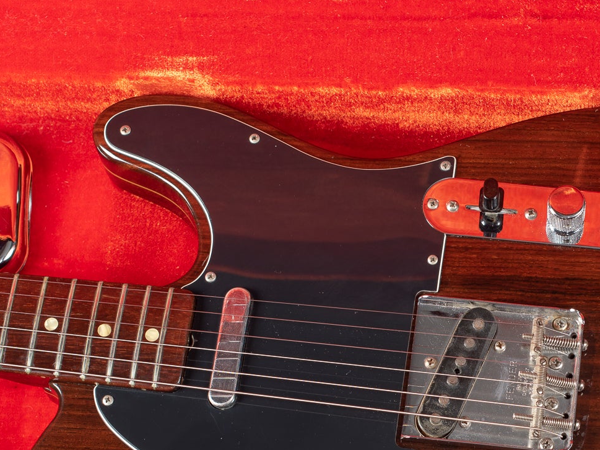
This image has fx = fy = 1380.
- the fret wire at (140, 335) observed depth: 28.0in
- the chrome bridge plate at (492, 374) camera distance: 27.2in
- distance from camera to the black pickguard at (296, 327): 27.9in
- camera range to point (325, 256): 28.4in
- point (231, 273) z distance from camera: 28.5in
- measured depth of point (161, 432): 27.6in
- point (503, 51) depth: 30.4in
